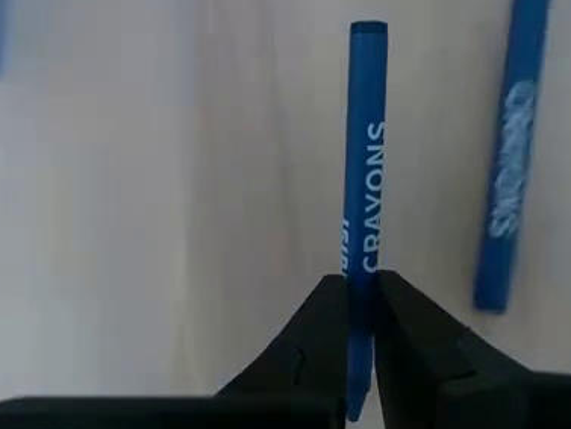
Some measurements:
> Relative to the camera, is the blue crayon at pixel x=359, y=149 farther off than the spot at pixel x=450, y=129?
no
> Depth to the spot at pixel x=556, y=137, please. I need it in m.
roughly 0.109m
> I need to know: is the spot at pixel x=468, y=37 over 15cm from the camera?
no
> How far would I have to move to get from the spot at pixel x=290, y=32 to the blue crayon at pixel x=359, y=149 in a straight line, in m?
roughly 0.051m
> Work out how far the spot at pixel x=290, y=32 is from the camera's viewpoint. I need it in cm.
roughly 12.7cm
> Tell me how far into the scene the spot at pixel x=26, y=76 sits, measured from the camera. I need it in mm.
roughly 156mm
